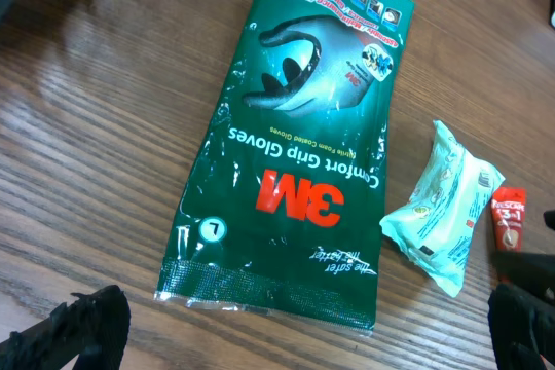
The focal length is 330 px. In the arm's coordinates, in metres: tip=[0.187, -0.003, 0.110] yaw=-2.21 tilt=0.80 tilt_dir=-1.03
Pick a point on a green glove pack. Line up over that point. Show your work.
Green glove pack: at (272, 252)
Where the gripper would land: (241, 288)
Offset right in the picture ≈ 0.018 m
Offset up in the picture ≈ 0.022 m
Picture right, in the arm's axes = (cos(yaw), sin(yaw)) = (cos(-2.21), sin(-2.21)) = (-0.597, -0.803)
Picture up, in the arm's axes = (-sin(yaw), cos(yaw)) = (0.803, -0.597)
Move = offset right × picture right + offset up × picture up = 0.018 × (-0.597, -0.803) + 0.022 × (0.803, -0.597) = (0.007, -0.028) m
Target = tip + move = (0.187, -0.003) + (0.007, -0.028) = (0.194, -0.031) m
Distance to move = √(0.007² + (-0.028)²) = 0.029 m
Already lined up (within 0.02 m)? 0.029 ≥ 0.02, so no
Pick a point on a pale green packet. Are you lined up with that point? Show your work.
Pale green packet: at (431, 225)
Where the gripper would land: (241, 288)
Offset right in the picture ≈ 0.131 m
Offset up in the picture ≈ 0.045 m
Picture right, in the arm's axes = (cos(yaw), sin(yaw)) = (cos(-2.21), sin(-2.21)) = (-0.597, -0.803)
Picture up, in the arm's axes = (-sin(yaw), cos(yaw)) = (0.803, -0.597)
Move = offset right × picture right + offset up × picture up = 0.131 × (-0.597, -0.803) + 0.045 × (0.803, -0.597) = (-0.042, -0.132) m
Target = tip + move = (0.187, -0.003) + (-0.042, -0.132) = (0.145, -0.135) m
Distance to move = √((-0.042)² + (-0.132)²) = 0.139 m
Lined up (within 0.02 m)? 0.139 ≥ 0.02, so no
